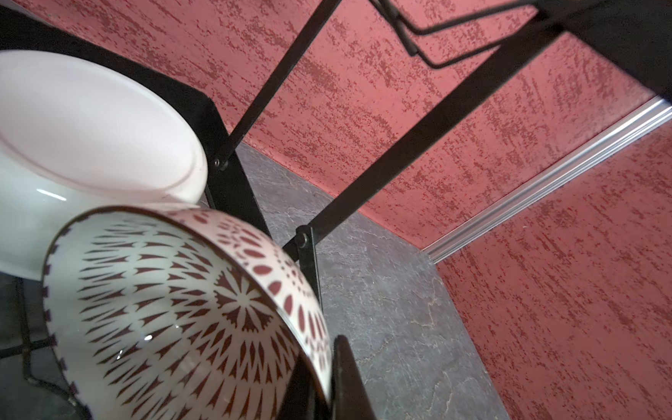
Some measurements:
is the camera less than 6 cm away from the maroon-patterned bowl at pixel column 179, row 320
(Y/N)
N.
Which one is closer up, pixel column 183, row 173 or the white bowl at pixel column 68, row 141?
That would be the white bowl at pixel column 68, row 141.
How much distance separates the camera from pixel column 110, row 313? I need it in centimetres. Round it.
The depth is 11 cm.
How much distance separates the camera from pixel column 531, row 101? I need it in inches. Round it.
I'd say 17 in.
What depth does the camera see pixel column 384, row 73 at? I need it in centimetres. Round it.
The depth is 35 cm.
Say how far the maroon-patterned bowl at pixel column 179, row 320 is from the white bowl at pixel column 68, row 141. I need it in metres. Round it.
Around 0.09 m.
